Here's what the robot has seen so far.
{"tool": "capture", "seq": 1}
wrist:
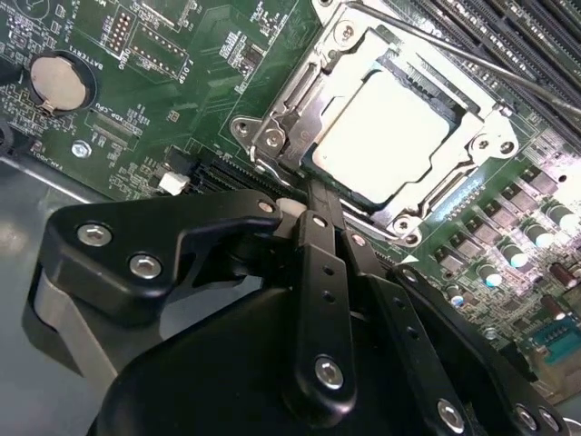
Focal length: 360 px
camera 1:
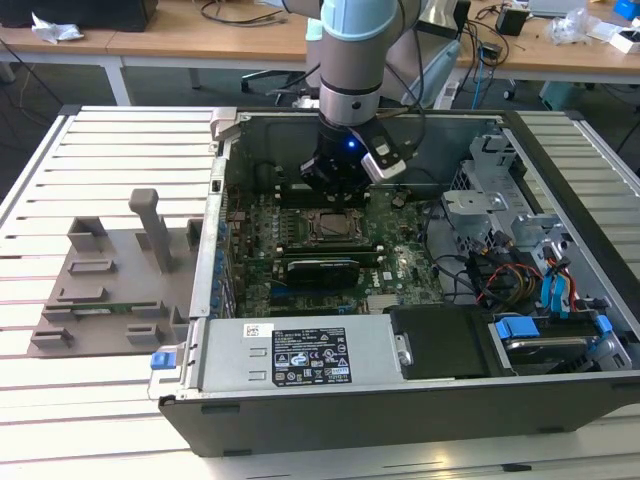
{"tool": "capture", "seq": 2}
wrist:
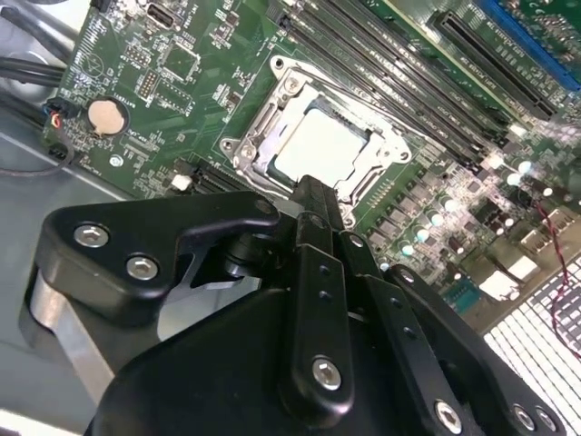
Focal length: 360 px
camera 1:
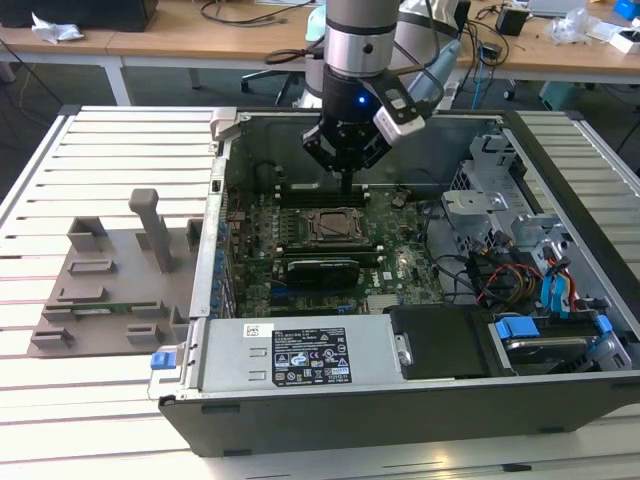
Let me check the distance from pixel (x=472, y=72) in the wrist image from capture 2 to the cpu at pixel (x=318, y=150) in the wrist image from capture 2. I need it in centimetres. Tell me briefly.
Looks like 10.0 cm.

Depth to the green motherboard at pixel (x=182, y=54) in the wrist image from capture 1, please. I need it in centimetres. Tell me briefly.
13.5 cm from the camera.

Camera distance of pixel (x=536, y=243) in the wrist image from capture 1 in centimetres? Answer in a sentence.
It's 16.4 cm away.

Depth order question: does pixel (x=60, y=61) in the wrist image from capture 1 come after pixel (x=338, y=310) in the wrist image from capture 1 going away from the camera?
yes

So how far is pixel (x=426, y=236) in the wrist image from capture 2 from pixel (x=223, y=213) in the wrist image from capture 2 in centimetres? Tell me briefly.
About 18.5 cm, straight-line.

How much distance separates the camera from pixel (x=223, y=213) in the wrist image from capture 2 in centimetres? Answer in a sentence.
It's about 9.9 cm away.

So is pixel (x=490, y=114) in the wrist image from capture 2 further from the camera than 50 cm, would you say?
no

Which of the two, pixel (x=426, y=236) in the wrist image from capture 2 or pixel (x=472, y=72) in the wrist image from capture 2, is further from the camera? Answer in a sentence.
Pixel (x=426, y=236) in the wrist image from capture 2 is further.

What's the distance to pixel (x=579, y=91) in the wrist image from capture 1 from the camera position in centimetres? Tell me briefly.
About 13.7 cm.

